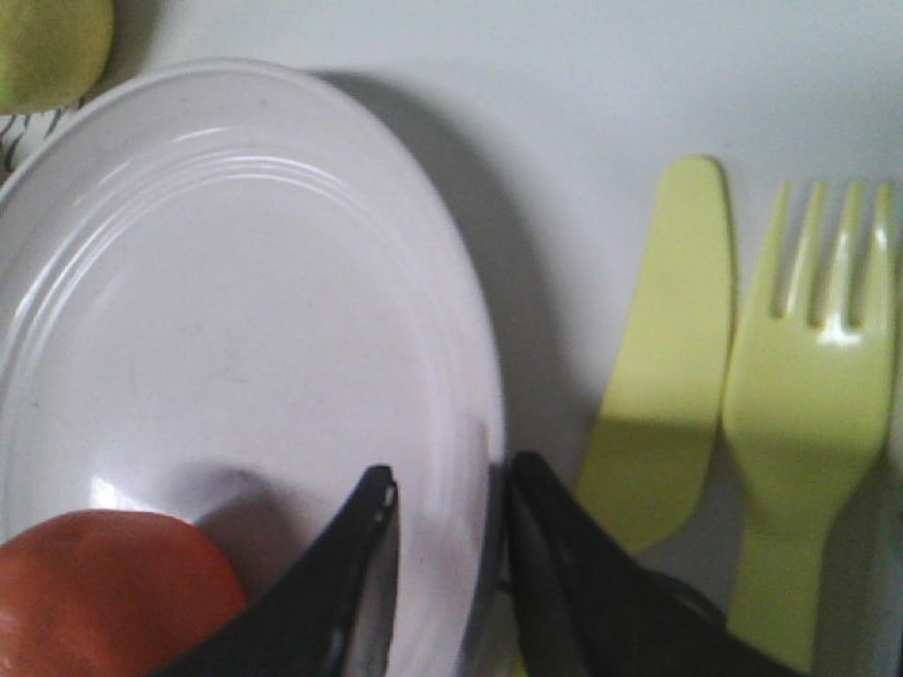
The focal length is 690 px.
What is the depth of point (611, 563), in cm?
8.1
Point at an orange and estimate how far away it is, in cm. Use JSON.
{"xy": [99, 594], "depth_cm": 13.0}
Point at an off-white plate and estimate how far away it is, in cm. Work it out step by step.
Location: (241, 312)
Edge pixels: (252, 62), (252, 590)
Apparent span = 590 − 62 = 528 px
Actual span ≈ 12.8 cm
Distance = focal length × actual span / apparent span = 690 × 12.8 / 528 = 16.7 cm
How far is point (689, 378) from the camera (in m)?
0.133
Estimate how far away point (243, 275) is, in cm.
18.8
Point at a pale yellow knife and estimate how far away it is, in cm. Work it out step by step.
Location: (670, 354)
Edge pixels: (622, 342), (725, 371)
Apparent span = √((725 − 622)² + (371 − 342)²) = 107 px
Actual span ≈ 2.0 cm
Distance = focal length × actual span / apparent span = 690 × 2.0 / 107 = 12.9 cm
